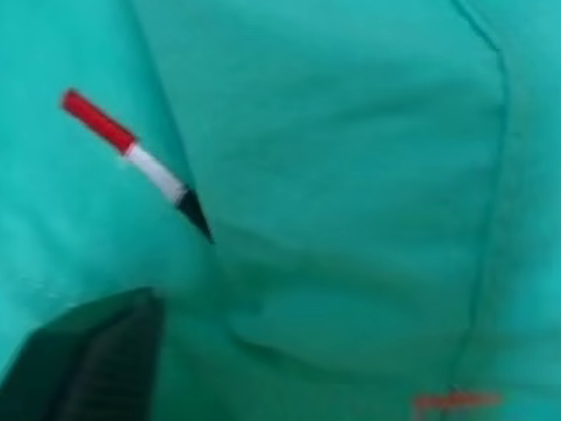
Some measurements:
So how far away from us is the surface at (177, 255) in this picture? Tell me briefly.
The camera depth at the surface at (177, 255) is 3.7 inches.
Seen from the camera, which is farther off, the surface at (415, 65) or the surface at (25, 46)? Answer in a sentence.
Of the surface at (415, 65) and the surface at (25, 46), the one sitting further away is the surface at (25, 46).
What is the distance between the camera and the surface at (537, 0)? Tell me briefly.
The camera depth at the surface at (537, 0) is 2.8 inches.
I need the actual distance from the surface at (25, 46) to the surface at (11, 296), not the on-screen one. Answer in a sentence.
The actual distance between the surface at (25, 46) and the surface at (11, 296) is close to 1.3 inches.
Depth reading at the surface at (11, 296)? Answer in a sentence.
Looking through the camera, the surface at (11, 296) is about 3.7 inches away.
